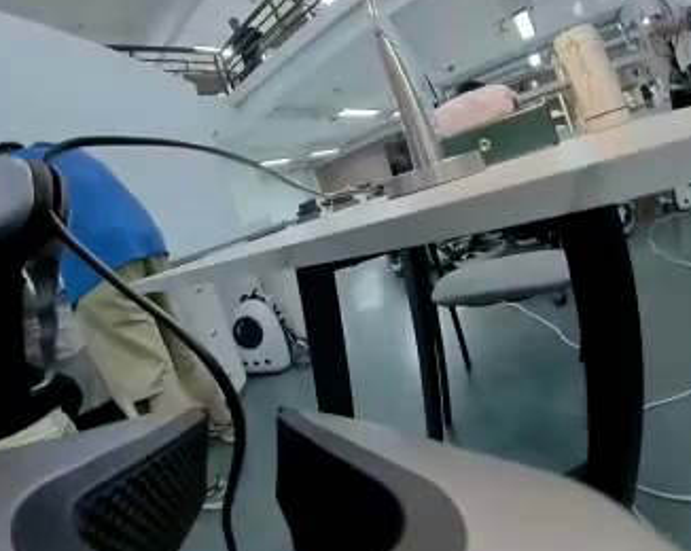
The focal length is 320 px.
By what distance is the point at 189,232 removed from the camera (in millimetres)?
1907

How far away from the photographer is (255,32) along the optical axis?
3.788 m

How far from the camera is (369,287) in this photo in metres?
2.941

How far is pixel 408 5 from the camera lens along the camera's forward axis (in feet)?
8.407

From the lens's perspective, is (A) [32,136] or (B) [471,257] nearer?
(A) [32,136]

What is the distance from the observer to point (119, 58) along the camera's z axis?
5.115 ft

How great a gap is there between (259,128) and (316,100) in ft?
3.472

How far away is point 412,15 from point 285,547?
13.123 feet

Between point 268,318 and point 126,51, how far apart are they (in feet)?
13.605

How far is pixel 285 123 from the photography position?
5212mm

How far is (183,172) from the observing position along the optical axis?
6.274 ft

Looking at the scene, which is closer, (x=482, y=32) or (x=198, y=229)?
(x=198, y=229)

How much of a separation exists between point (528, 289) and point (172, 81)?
98.67 inches

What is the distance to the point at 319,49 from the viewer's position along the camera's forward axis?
3.165m

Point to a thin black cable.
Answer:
[238, 439]

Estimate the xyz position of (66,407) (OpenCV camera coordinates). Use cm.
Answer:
(-102.3, 55.2, 88.3)

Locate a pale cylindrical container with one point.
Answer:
[590,73]

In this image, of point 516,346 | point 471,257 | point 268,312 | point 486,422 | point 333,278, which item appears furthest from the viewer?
point 471,257

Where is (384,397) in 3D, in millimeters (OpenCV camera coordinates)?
(172, 489, 1311)
